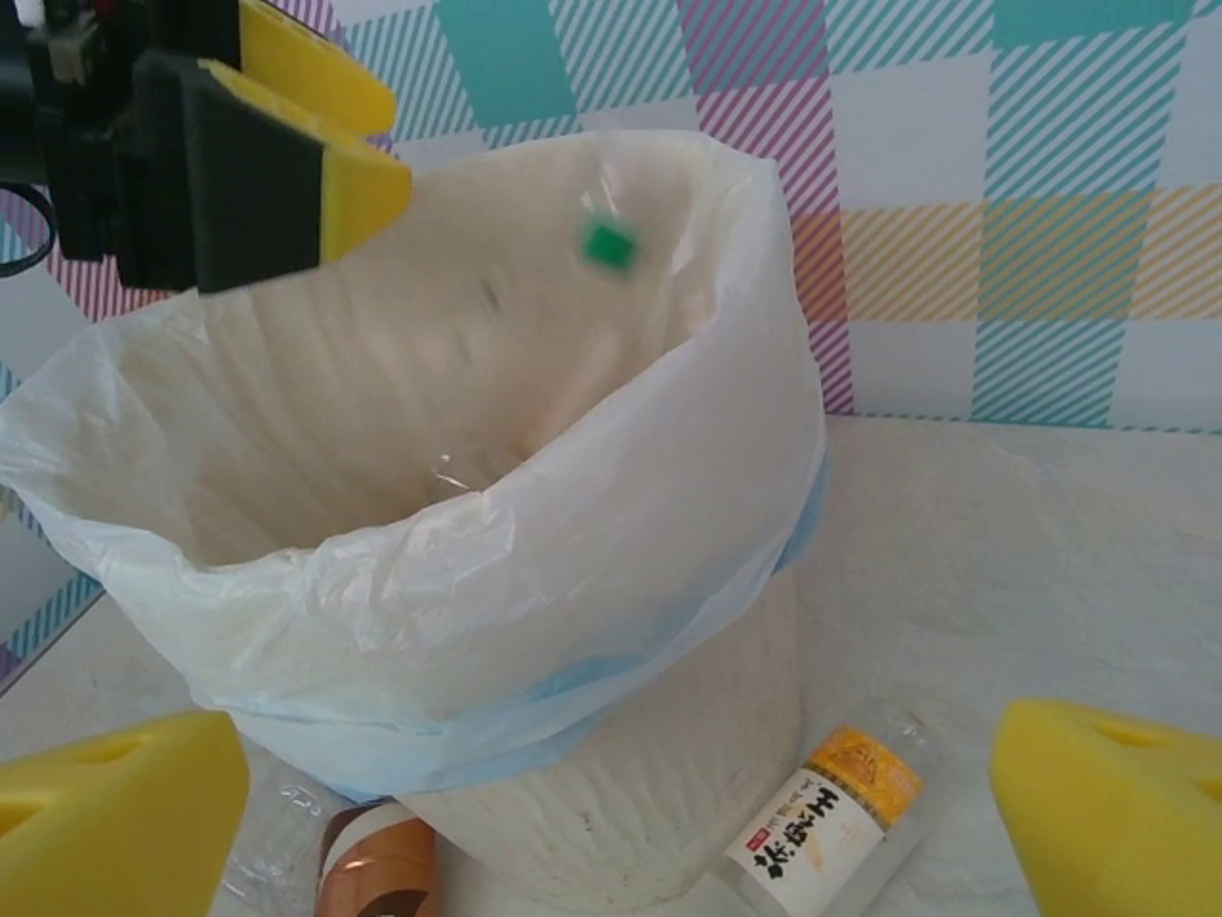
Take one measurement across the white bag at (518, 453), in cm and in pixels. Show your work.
True size ≈ 20.6 cm
Edges: (140, 627), (802, 324)
Size in pixels = √((802 − 140)² + (627 − 324)²) = 728 px
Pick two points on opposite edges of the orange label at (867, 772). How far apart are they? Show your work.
True size ≈ 2.7 cm
Edges: (850, 794), (887, 748)
Size in pixels = √((887 − 850)² + (794 − 748)²) = 59 px
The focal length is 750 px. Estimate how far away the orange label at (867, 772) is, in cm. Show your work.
Distance from the camera = focal length × true size / size in pixels = 750 × 2.7 / 59 = 34.3 cm
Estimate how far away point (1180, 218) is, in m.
0.43
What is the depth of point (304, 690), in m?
0.19
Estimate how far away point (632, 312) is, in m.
0.38
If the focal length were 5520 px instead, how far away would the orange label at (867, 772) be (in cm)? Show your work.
Distance from the camera = focal length × true size / size in pixels = 5520 × 2.7 / 59 = 252.6 cm
